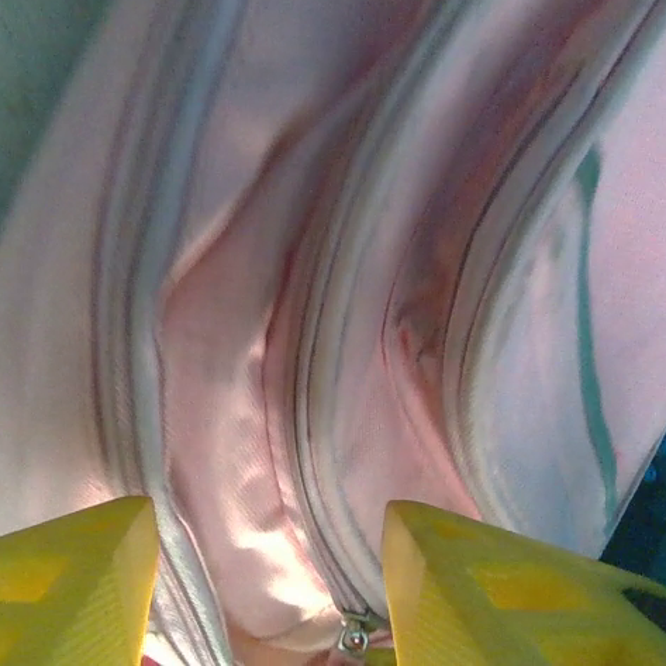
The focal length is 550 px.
Sideways and up-down adjustment to point the claw at the small metal zip slider at x=354, y=638, in m? Answer in JSON. Count right and up as positive. Answer: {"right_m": 0.024, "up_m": -0.074}
How far ahead, along the approach direction, is the small metal zip slider at x=354, y=638 from the gripper fingers, in m? Answer in JSON. Answer: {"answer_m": 0.029}
